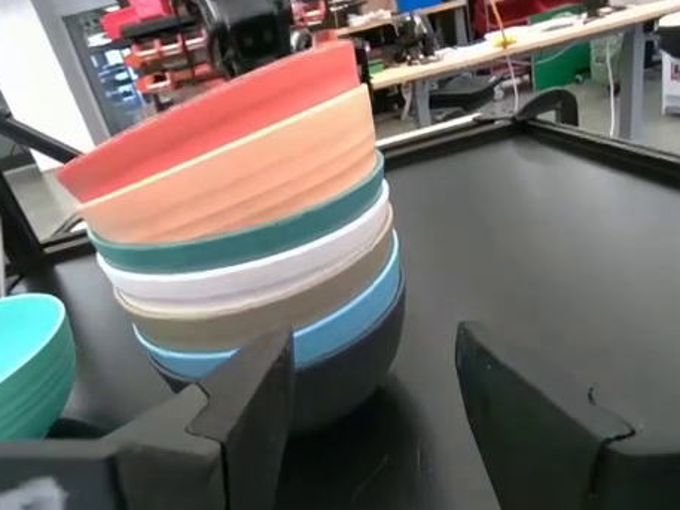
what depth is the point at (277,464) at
about 8.7 centimetres
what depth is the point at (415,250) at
about 46.8 centimetres
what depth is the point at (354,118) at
about 20.1 centimetres
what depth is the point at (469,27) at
about 447.2 centimetres
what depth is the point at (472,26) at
about 450.1 centimetres
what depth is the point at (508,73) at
about 362.2 centimetres
